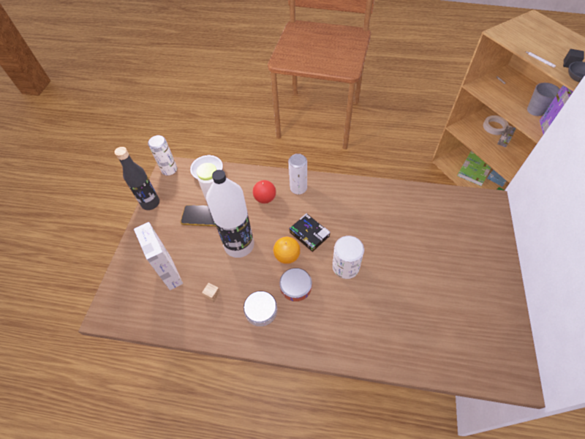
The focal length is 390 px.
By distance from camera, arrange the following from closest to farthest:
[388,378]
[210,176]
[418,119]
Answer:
1. [388,378]
2. [210,176]
3. [418,119]

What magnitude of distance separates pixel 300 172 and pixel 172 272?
1.465 feet

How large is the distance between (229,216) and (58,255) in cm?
131.1

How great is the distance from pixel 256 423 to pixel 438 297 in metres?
0.84

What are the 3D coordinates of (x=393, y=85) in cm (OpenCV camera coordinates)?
(62.6, -83.6, 240.5)

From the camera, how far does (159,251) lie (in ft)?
2.96

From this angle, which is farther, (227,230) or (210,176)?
(210,176)

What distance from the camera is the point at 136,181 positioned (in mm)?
1082

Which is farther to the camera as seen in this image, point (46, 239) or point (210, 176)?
point (46, 239)

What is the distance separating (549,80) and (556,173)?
910 millimetres

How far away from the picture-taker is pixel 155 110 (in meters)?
2.35

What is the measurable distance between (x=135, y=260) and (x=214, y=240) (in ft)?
0.75

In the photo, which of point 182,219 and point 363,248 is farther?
point 182,219

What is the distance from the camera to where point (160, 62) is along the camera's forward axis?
8.576ft

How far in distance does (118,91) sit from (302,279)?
2.08 meters

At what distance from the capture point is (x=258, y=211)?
1.18 metres

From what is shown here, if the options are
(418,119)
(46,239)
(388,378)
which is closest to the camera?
(388,378)

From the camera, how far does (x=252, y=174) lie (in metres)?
1.26

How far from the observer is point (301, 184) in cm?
116.4

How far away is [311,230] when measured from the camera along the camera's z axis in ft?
3.62

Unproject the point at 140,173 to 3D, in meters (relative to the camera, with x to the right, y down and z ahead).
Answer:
(-0.427, -0.128, 1.081)

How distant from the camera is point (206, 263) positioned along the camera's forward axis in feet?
3.57

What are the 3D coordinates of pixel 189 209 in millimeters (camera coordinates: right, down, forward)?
(-316, -30, 1181)
